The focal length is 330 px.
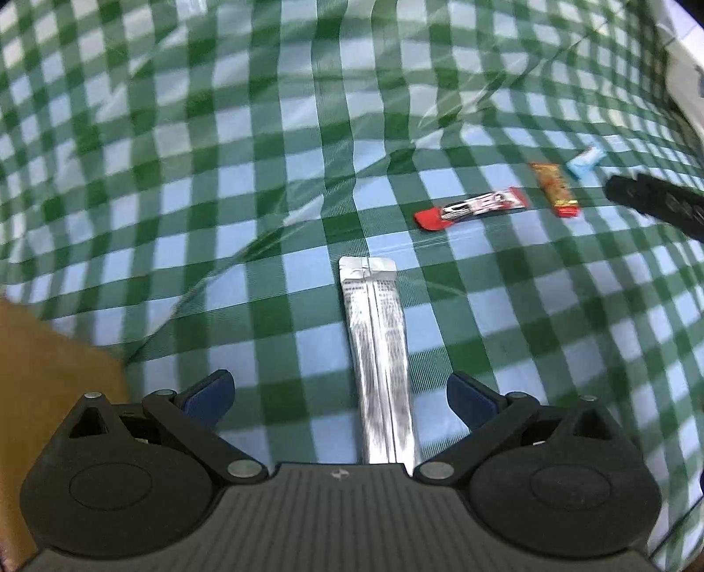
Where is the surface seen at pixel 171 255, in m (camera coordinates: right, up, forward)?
(-0.136, 0.031, 0.236)

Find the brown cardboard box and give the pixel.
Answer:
[49,379]

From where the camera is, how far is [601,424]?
0.218 feet

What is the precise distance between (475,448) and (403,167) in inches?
9.57

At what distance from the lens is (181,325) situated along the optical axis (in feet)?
0.698

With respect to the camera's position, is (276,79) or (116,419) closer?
(116,419)

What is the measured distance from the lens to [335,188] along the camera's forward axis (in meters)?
0.250

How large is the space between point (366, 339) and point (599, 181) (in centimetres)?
30.9

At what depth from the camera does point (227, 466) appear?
0.195 feet

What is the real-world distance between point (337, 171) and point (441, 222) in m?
0.093

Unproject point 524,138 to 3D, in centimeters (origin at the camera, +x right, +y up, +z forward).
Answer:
(19.3, 16.5, 28.0)

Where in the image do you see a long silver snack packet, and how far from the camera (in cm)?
(381,357), 19.0 cm

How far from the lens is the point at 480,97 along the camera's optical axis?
0.275m

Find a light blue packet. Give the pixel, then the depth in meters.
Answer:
[584, 162], 0.263 meters

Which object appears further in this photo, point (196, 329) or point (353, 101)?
point (353, 101)

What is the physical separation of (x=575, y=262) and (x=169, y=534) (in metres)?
0.291

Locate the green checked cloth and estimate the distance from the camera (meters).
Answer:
[264, 185], 0.253 meters

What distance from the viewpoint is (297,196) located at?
0.812 feet

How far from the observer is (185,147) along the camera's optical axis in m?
0.249

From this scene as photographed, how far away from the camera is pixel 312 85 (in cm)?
25.1

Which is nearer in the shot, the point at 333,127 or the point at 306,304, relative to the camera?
the point at 306,304
